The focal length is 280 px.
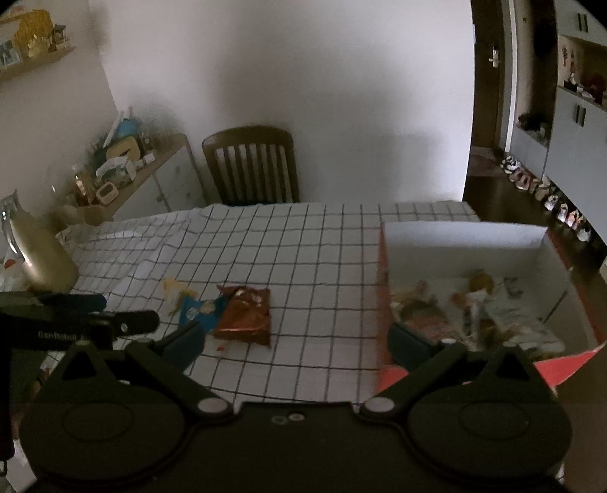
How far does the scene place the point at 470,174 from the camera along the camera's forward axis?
202.1 centimetres

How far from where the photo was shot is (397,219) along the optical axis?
0.528 meters

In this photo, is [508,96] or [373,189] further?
[508,96]

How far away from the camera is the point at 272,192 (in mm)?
1230

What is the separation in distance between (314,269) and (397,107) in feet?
2.844

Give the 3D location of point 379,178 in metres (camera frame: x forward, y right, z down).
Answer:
(1.190, 0.362, -0.360)

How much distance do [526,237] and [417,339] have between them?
0.373 m

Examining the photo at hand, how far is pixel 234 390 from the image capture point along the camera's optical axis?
0.328 metres

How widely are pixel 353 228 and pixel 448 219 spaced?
0.654 ft

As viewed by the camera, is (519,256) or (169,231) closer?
(519,256)

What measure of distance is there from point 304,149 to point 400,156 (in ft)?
1.357

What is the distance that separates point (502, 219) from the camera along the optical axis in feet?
5.191

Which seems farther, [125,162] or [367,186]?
[367,186]

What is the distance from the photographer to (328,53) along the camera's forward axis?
2.764ft

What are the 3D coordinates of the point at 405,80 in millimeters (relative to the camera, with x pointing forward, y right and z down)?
(868, 412, -685)

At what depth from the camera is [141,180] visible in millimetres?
893

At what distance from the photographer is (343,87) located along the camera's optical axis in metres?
0.933

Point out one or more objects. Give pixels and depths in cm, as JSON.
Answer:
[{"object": "row mid-table", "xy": [304, 242], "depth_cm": 52.0}]
